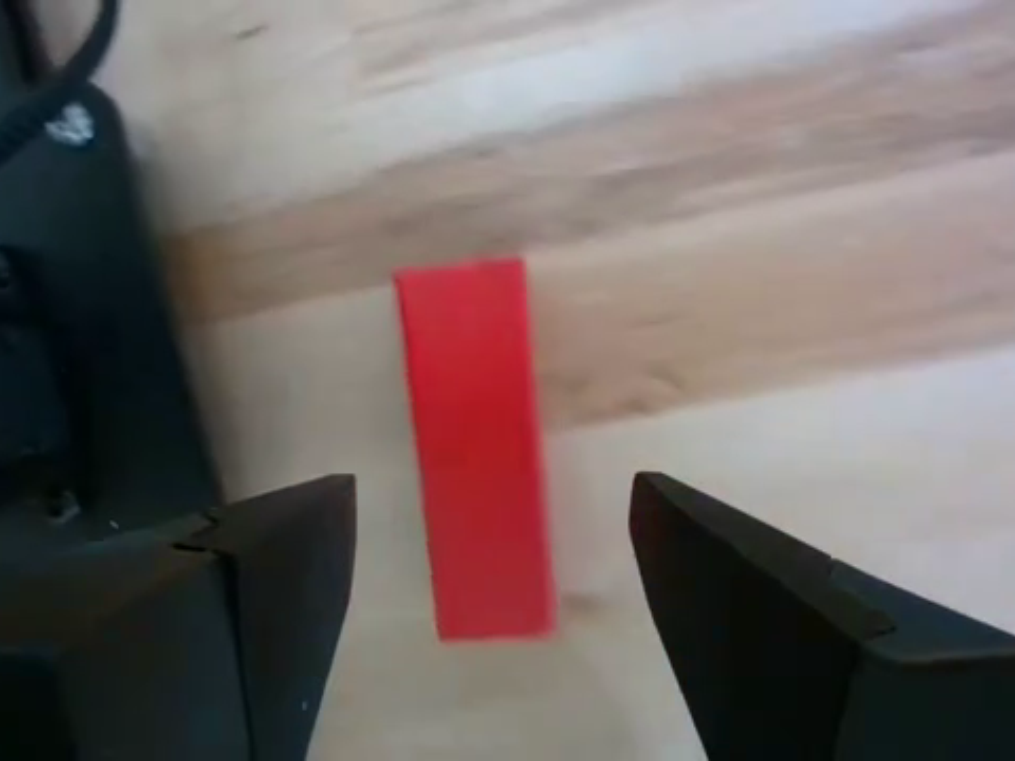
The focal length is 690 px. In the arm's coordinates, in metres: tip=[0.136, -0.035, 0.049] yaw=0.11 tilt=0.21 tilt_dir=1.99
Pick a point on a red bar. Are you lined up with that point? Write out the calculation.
Red bar: pixel (476, 442)
Spot straight below the gripper: (490, 434)
Error right in the picture ≈ -0.003 m
Error up in the picture ≈ -0.002 m
Picture right, in the arm's axes = (cos(yaw), sin(yaw)) = (cos(0.11), sin(0.11)) = (0.994, 0.110)
Picture up, in the arm's axes = (-sin(yaw), cos(yaw)) = (-0.110, 0.994)
Move = error right · picture right + error up · picture up = -0.003 · (0.994, 0.110) + (-0.002) · (-0.110, 0.994) = (-0.003, -0.002) m
Goal = tip + move = (0.136, -0.035) + (-0.003, -0.002) = (0.133, -0.037) m
Length of the move = √((-0.003)² + (-0.002)²) = 0.004 m
Lined up (within 0.02 m)? 0.004 < 0.02, so yes
